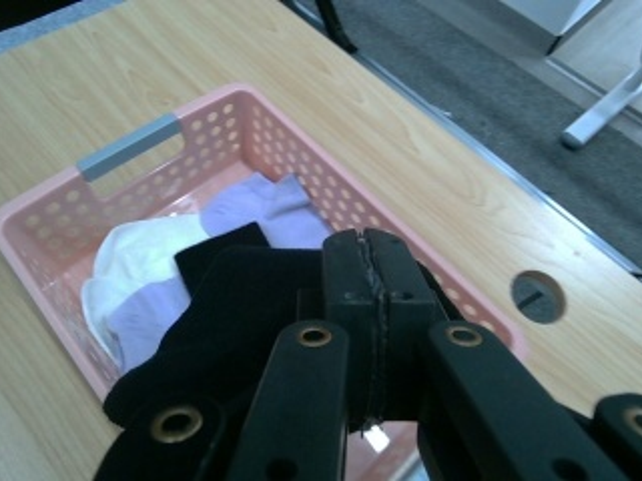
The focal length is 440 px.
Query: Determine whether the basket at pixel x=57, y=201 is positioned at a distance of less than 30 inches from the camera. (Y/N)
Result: Y
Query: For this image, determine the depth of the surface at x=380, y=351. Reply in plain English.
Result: Maybe 3.2 inches.
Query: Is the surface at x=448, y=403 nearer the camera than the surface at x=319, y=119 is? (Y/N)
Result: Y
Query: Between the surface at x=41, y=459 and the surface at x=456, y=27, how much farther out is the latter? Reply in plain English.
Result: My estimate is 47.6 inches.
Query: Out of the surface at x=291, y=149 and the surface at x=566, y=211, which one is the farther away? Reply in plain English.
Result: The surface at x=566, y=211 lies farther out.
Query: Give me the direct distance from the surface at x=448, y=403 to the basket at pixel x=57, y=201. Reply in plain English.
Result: My estimate is 12.4 inches.
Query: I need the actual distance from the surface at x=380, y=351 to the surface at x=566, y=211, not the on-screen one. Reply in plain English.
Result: approx 50.3 inches
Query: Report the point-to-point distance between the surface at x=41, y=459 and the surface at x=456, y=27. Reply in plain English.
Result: The distance is about 64.5 inches.
